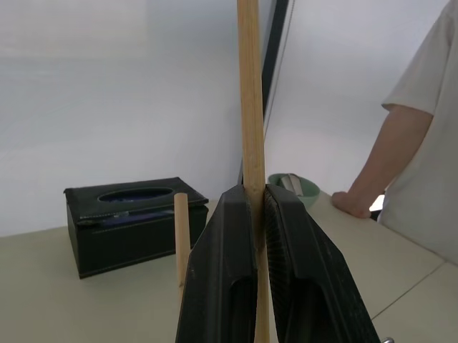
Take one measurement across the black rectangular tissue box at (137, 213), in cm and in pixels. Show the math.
Real size ≈ 13.9 cm
Edges: (134, 182), (142, 261)
Size in the image = √((142 - 134)² + (261 - 182)²) = 79 px
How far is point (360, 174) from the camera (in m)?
0.69
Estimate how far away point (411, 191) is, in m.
0.65
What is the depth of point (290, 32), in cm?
83.1
